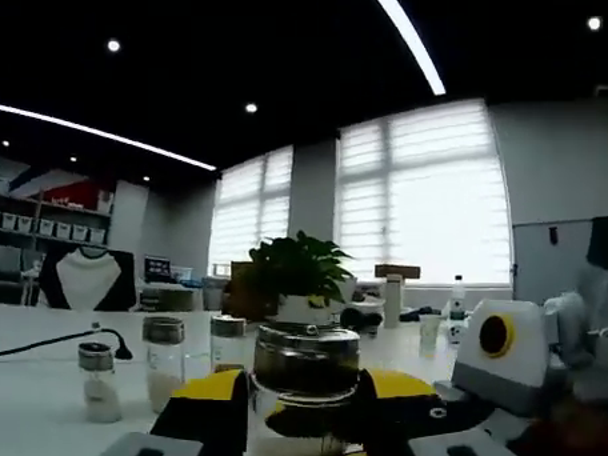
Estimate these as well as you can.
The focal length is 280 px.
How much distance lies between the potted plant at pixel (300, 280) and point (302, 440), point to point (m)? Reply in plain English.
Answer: Looks like 0.90 meters.
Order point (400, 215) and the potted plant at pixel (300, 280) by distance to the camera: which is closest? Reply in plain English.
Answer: Should be the potted plant at pixel (300, 280).
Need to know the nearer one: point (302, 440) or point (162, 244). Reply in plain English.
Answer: The closer one is point (302, 440).
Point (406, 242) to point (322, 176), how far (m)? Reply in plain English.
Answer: Just about 1.24 meters.
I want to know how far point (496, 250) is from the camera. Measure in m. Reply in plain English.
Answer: It's 1.91 meters away.
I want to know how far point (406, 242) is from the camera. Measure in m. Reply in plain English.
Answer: 2.44 meters from the camera.
